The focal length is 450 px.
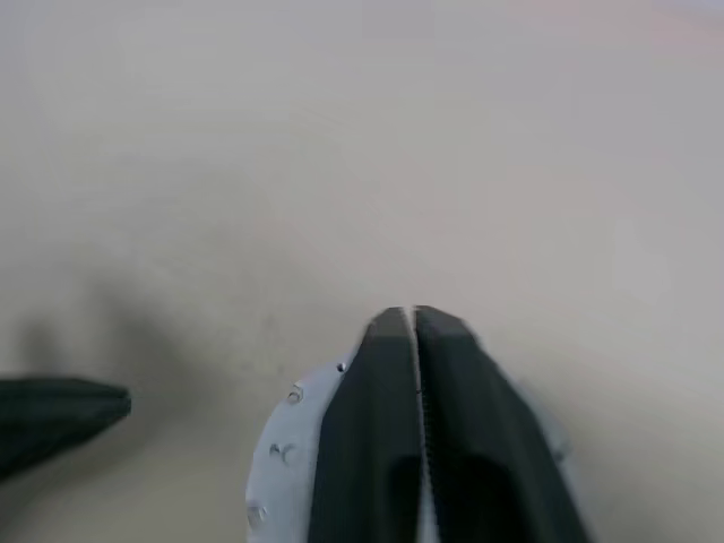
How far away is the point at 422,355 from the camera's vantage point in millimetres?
77

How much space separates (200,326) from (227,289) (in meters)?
0.022

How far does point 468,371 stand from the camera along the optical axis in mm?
68

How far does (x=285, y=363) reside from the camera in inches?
7.24

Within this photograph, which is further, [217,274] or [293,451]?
[217,274]

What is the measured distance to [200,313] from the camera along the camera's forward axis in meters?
0.200

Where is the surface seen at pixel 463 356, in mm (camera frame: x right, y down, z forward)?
(17, 13, 70)

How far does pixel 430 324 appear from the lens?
8.1 cm

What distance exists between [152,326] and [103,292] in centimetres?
3.5

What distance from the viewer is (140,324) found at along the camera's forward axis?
0.645 ft

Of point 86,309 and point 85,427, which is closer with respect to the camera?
point 85,427

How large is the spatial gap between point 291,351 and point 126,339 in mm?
72

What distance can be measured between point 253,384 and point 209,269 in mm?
67

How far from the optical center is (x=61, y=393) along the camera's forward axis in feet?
0.457

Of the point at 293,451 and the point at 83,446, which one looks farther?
the point at 83,446

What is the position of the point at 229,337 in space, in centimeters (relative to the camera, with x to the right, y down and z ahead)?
(-5.6, 2.8, 19.2)

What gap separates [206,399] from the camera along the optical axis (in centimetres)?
17.3
